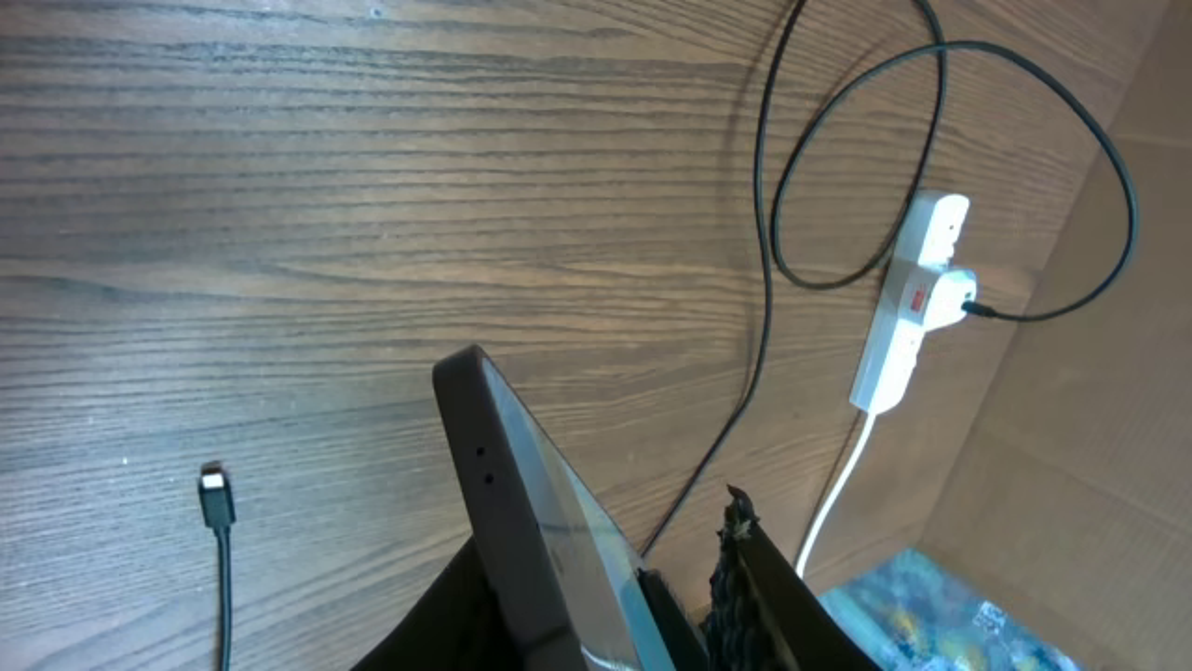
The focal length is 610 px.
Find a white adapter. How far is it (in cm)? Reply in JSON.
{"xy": [928, 287], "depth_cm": 48.6}
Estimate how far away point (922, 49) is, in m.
0.388
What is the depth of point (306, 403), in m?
0.278
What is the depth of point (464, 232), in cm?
28.8
